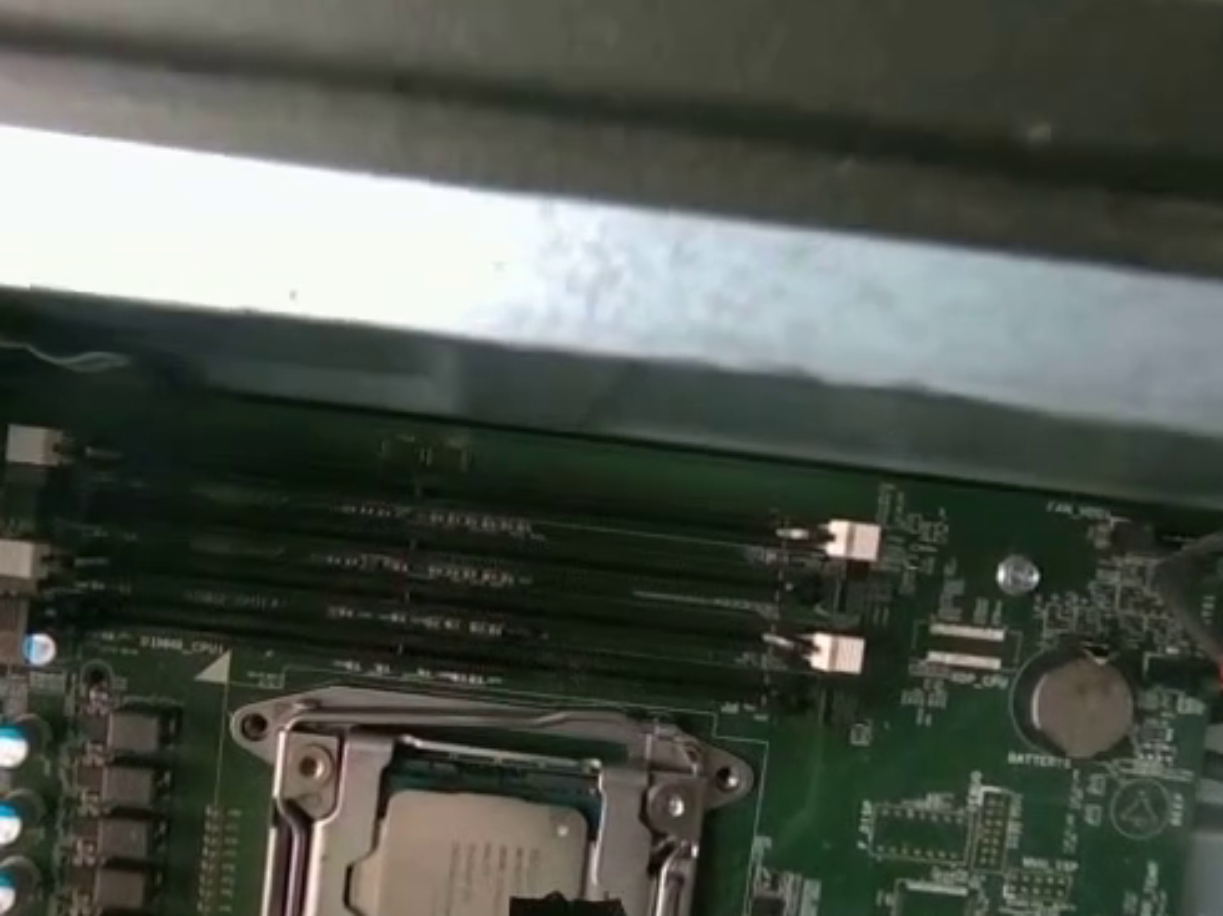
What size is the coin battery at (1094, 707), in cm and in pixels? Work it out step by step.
Actual size ≈ 2.1 cm
Opposite edges: (1029, 707), (1134, 707)
Size in pixels = 1134 − 1029 = 105 px
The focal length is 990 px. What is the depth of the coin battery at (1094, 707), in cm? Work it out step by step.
Distance from the camera = focal length × actual size ÷ size in pixels = 990 × 2.1 ÷ 105 = 19.8 cm
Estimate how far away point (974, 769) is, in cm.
19.9
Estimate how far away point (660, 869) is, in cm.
19.4
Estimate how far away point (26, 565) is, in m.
0.175
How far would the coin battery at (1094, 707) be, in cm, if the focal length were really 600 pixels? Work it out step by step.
Distance from the camera = focal length × actual size ÷ size in pixels = 600 × 2.1 ÷ 105 = 12.0 cm
